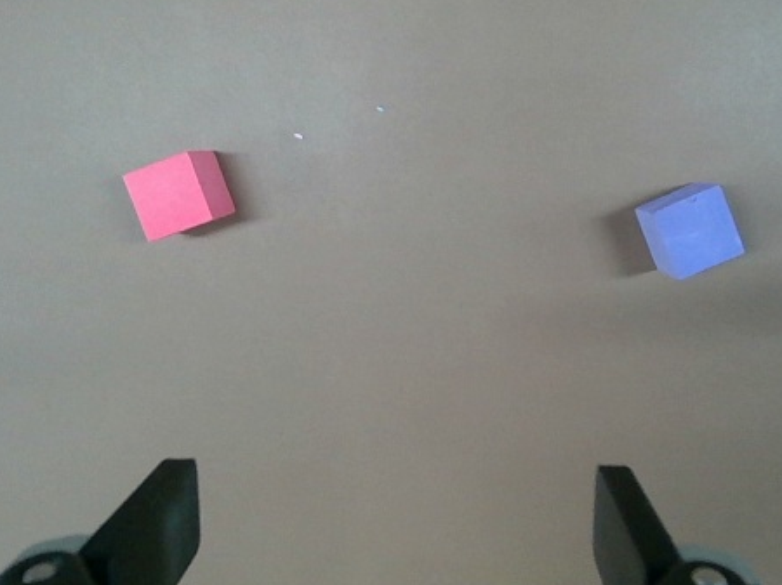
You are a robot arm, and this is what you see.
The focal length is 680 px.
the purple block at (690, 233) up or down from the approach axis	Up
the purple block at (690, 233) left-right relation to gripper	Right
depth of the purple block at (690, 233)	54.3 cm
